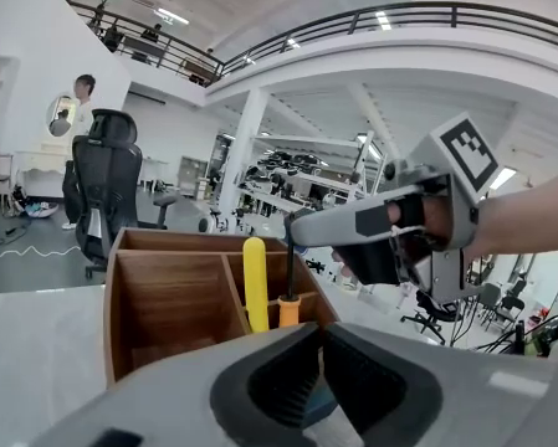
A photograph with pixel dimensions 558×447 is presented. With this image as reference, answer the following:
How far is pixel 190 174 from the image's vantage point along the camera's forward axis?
5.58 m

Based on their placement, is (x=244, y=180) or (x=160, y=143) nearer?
(x=244, y=180)

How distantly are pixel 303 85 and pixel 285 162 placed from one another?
1.12 meters

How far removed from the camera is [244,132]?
2871 mm

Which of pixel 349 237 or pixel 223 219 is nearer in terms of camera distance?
pixel 349 237

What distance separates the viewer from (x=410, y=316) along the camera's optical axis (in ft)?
6.86

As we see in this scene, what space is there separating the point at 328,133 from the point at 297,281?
5.17 m

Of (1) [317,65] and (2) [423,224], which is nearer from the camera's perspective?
(2) [423,224]

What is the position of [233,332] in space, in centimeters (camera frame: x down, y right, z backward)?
(9.5, -4.4, -15.4)

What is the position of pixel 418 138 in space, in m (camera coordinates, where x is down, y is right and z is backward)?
(-1.683, 2.562, -2.779)

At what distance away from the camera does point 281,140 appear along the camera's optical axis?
8.650ft

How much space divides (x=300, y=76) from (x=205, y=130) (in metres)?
4.13

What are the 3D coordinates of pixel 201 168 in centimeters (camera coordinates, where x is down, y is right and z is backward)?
(-169.0, -240.7, -571.6)

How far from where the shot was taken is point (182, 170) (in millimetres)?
5356

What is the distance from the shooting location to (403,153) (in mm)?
3797

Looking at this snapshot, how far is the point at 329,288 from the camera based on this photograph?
547 millimetres

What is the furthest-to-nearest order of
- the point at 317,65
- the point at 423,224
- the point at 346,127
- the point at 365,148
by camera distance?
the point at 346,127 → the point at 317,65 → the point at 365,148 → the point at 423,224

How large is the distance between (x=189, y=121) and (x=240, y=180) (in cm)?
348.8

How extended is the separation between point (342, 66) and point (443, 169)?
235.8 cm

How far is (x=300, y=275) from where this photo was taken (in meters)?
0.22

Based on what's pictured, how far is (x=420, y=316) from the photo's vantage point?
1977 millimetres

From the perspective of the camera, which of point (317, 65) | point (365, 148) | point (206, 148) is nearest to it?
point (365, 148)

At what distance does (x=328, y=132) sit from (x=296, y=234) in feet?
16.78
